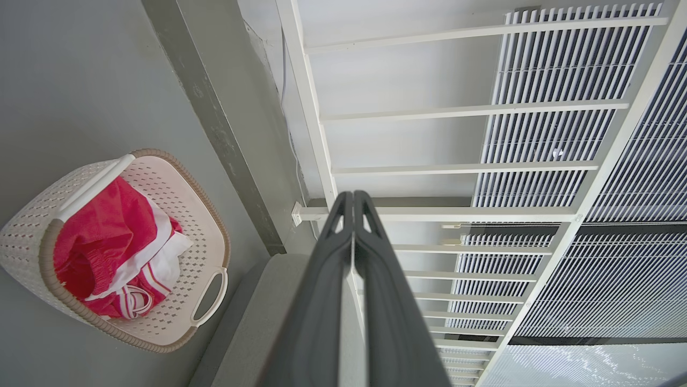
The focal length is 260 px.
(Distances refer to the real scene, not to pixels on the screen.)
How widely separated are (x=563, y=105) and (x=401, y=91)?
0.466 metres

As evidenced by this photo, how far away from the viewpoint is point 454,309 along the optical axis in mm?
1245

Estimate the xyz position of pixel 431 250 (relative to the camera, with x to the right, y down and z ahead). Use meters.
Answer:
(0.357, 0.265, 1.052)

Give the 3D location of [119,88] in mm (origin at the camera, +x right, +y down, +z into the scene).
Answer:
(-395, -170, 448)

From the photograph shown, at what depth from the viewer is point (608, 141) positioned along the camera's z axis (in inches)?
25.83

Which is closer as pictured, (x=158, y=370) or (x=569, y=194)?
(x=158, y=370)

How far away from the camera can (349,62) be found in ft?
2.899

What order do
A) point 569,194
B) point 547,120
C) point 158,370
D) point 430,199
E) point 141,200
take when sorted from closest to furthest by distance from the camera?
point 141,200, point 158,370, point 547,120, point 569,194, point 430,199

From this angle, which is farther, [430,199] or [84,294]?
[430,199]

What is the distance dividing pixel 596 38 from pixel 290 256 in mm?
934

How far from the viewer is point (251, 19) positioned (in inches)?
30.31

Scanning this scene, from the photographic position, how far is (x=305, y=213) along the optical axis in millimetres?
1023

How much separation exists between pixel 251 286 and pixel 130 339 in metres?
0.397

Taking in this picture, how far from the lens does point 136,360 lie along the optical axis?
448 mm

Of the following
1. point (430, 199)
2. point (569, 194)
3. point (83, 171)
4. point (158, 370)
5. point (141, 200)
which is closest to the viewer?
point (83, 171)

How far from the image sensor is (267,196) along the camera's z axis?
82.2cm

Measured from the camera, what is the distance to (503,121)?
2.317ft

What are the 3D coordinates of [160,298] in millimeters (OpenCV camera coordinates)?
(-327, 203, 457)

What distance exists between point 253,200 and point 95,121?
0.439 metres

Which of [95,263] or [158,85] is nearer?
[95,263]

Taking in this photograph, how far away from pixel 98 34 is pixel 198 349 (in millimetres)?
662

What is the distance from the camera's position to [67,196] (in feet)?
0.895

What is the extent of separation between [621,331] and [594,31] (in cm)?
152.6
